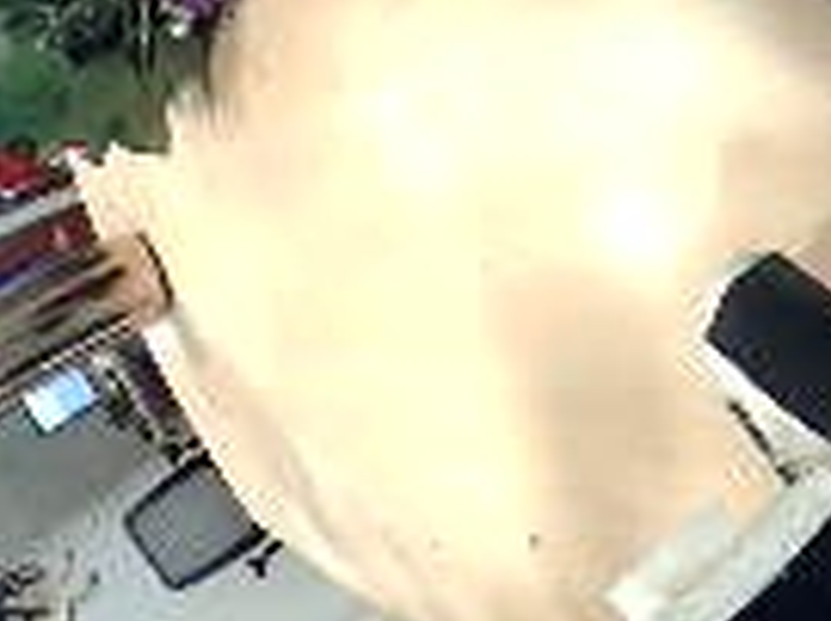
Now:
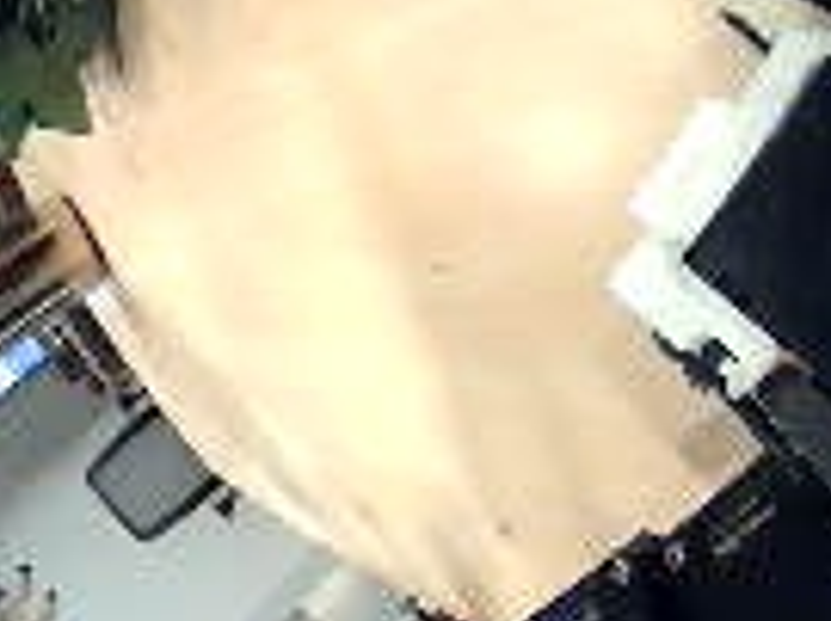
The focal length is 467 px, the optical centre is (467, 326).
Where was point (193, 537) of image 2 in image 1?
[225, 589]
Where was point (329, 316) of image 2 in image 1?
[385, 340]
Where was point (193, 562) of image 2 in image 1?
[222, 613]
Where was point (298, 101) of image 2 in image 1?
[371, 140]
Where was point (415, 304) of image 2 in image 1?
[465, 322]
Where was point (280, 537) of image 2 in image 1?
[313, 591]
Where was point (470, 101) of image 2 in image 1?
[517, 134]
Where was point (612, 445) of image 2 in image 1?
[646, 457]
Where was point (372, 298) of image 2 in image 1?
[426, 319]
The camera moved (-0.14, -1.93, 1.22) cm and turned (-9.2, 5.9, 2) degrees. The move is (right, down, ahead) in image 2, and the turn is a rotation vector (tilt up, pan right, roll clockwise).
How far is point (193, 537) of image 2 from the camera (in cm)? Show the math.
Same point in image 1: (225, 589)
Lens distortion: too large to triangulate
Depth by eye ≈ 185.3 cm
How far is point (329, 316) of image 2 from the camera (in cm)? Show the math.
Same point in image 1: (385, 340)
Lens distortion: small
Corrected for the turn = (385, 340) rotated by (9.2, -5.9, -2) degrees = (333, 268)
Disparity in y = 268 - 316 = -48 px
Pixels from centre = 268 - 326 = -58 px
Depth = (focal length · move down - pixels from centre · move ahead) / disparity = (467 · (-1.93) - (-58) · 1.22) / (-48) = (-901.31 - (-70.76)) / (-48) = -830.55 / (-48) = 17.3 cm
